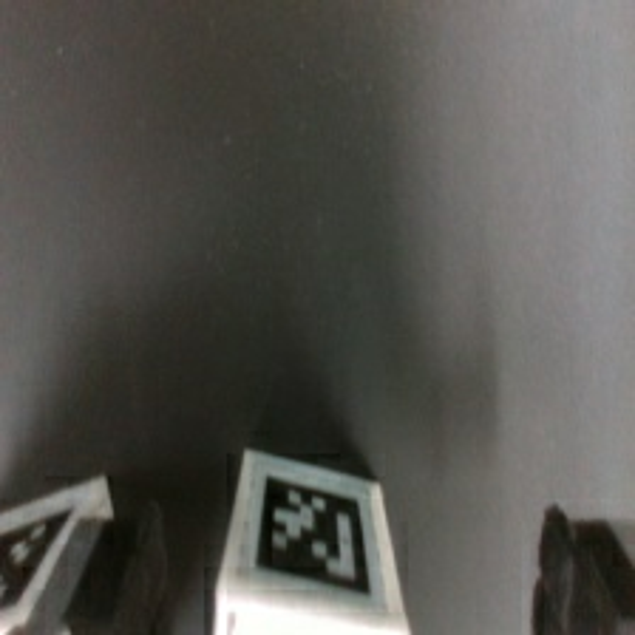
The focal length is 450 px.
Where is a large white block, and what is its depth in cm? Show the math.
Pixel: (310, 551)
Opposite edges: (228, 542), (389, 542)
Size in the image = 389 - 228 = 161 px
Actual size ~ 3.1 cm
Depth = focal length * actual size / size in the image = 450 * 3.1 / 161 = 8.7 cm
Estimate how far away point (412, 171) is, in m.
0.093
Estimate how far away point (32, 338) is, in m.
0.094
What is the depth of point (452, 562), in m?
0.104
